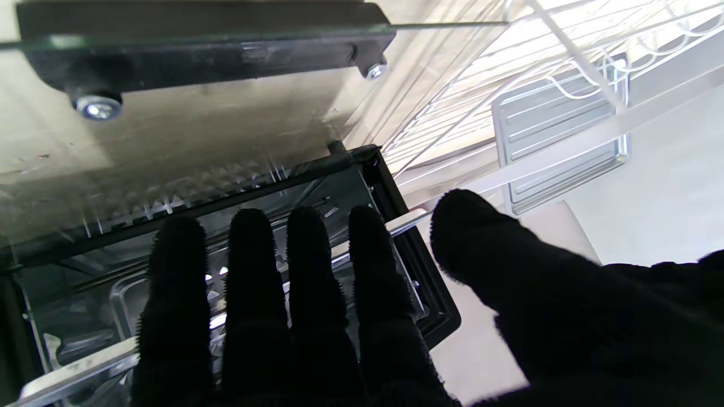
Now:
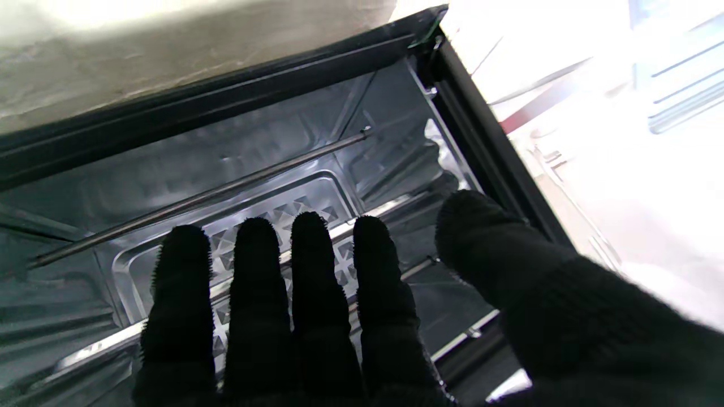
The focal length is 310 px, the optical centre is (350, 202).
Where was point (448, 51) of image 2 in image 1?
[382, 167]
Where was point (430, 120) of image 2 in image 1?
[369, 204]
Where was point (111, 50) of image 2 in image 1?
[184, 161]
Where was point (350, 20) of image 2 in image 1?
[326, 136]
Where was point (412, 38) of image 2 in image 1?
[364, 158]
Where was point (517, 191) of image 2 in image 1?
[421, 254]
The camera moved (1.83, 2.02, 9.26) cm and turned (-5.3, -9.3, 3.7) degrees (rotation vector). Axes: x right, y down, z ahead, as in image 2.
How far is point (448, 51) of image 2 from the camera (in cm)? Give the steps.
Match in image 1: (382, 167)
Lens distortion: small
Without the rotation = (382, 167) rotated by (5.3, 9.3, -3.7) degrees = (432, 132)
Disparity in y = 132 − 51 = 81 px
Pixels from centre = 132 − 202 = -70 px
Depth = (focal length × move down − pixels from centre × move ahead) ÷ disparity = (310 × 2.02 − (-70) × 9.26) ÷ 81 = (626.2 − (-648.2)) ÷ 81 = 1274.4 ÷ 81 = 15.7 cm
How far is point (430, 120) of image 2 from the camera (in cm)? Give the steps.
Match in image 1: (369, 204)
Lens distortion: small
Without the rotation = (369, 204) rotated by (5.3, 9.3, -3.7) degrees = (420, 172)
Disparity in y = 172 − 120 = 52 px
Pixels from centre = 172 − 202 = -30 px
Depth = (focal length × move down − pixels from centre × move ahead) ÷ disparity = (310 × 2.02 − (-30) × 9.26) ÷ 52 = (626.2 − (-277.8)) ÷ 52 = 904 ÷ 52 = 17.4 cm
